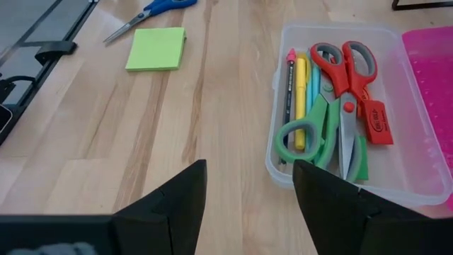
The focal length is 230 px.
Question: After a horizontal mirror of the image, is the green-handled scissors at pixel [326, 105] found to the left or right of the blue-handled scissors at pixel [148, 13]?
Answer: left

Question: With columns numbered from the right edge, is the column shift that would bring the orange eraser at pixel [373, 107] to the centre negative or positive?
Answer: positive

Question: If you cropped inward from the right edge of this photo, which would be cut off first, the blue-handled scissors at pixel [148, 13] or the orange eraser?
Answer: the orange eraser

Question: A robot ignoring depth compares the image sizes of the red-handled scissors at pixel [350, 81] and the blue-handled scissors at pixel [148, 13]. Would it underestimate or overestimate the true size of the red-handled scissors at pixel [350, 81] relative to the blue-handled scissors at pixel [148, 13]?
Answer: overestimate

Question: Viewing this photo on a small screen that starts at the top and scrolls down, which of the green-handled scissors at pixel [326, 105] or the blue-handled scissors at pixel [148, 13] comes into view first?
Answer: the blue-handled scissors

Question: Splitting the image down the middle and listing items per half, on which half's list, left or right, does the green-handled scissors at pixel [326, 105] appear?
Answer: right

